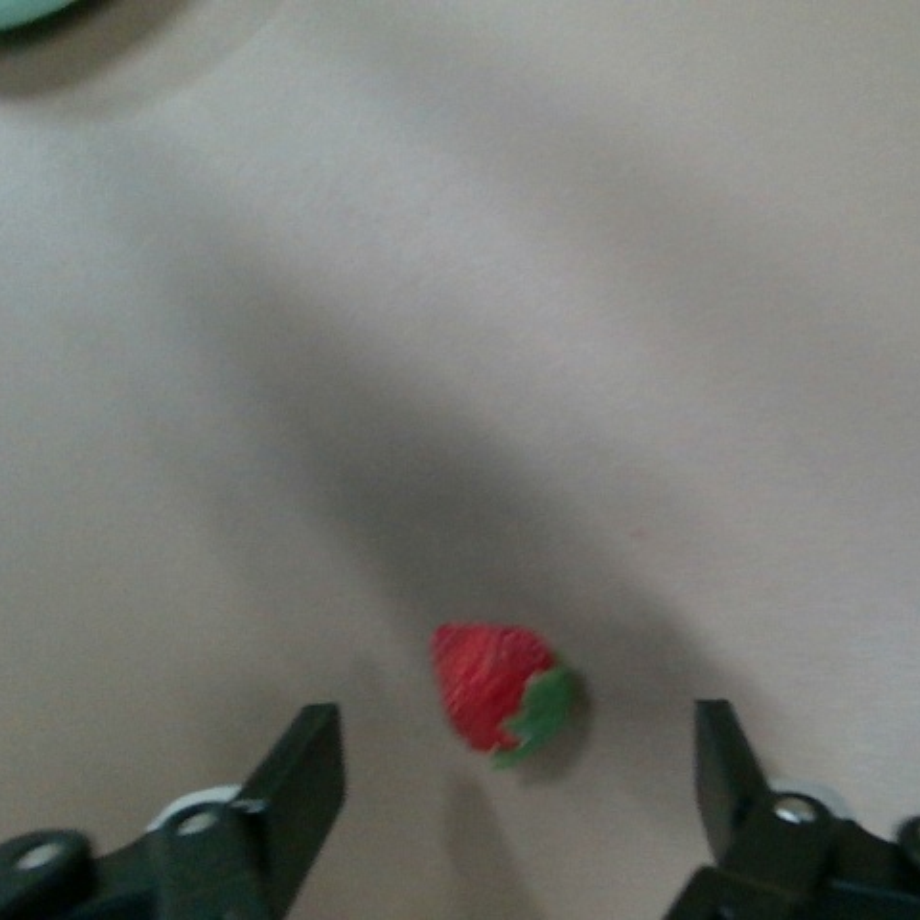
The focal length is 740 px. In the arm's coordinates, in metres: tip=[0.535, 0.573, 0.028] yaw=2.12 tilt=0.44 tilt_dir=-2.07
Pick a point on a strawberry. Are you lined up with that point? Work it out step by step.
Strawberry: at (501, 692)
Where the gripper would land: (526, 730)
Gap right in the picture ≈ -0.005 m
Gap up in the picture ≈ 0.009 m
Picture right, in the arm's axes = (cos(yaw), sin(yaw)) = (cos(2.12), sin(2.12)) = (-0.522, 0.853)
Picture up, in the arm's axes = (-sin(yaw), cos(yaw)) = (-0.853, -0.522)
Move = gap right · picture right + gap up · picture up = -0.005 · (-0.522, 0.853) + 0.009 · (-0.853, -0.522) = (-0.005, -0.009) m
Goal = tip + move = (0.535, 0.573) + (-0.005, -0.009) = (0.530, 0.564) m
Length of the move = √((-0.005)² + (-0.009)²) = 0.010 m
Lined up (within 0.02 m)? 0.010 < 0.02, so yes
